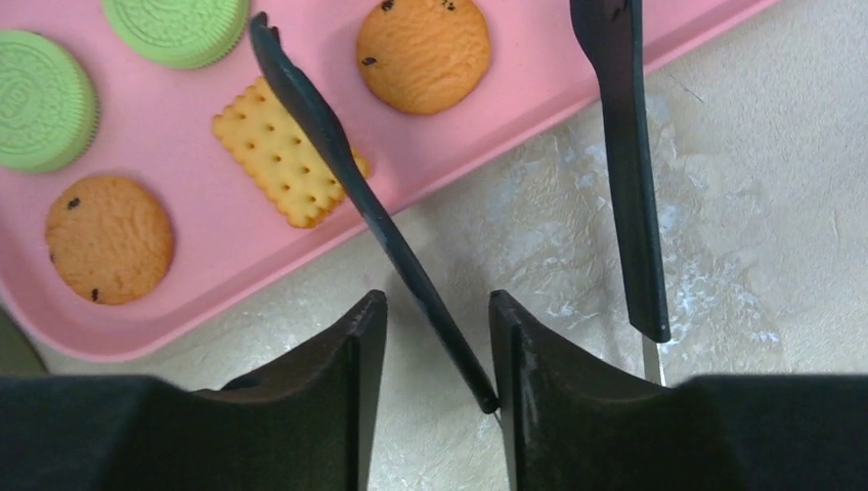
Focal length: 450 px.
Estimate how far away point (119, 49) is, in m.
0.150
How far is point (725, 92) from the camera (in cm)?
15.4
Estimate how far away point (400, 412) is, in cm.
16.0
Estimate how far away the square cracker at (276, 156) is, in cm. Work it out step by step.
Physical size ≈ 4.8 cm
Opposite edges: (234, 100), (323, 218)
Apparent size = sqrt((323 - 234)^2 + (218 - 100)^2) = 148 px
Distance = focal length * physical size / apparent size = 450 * 4.8 / 148 = 14.6 cm
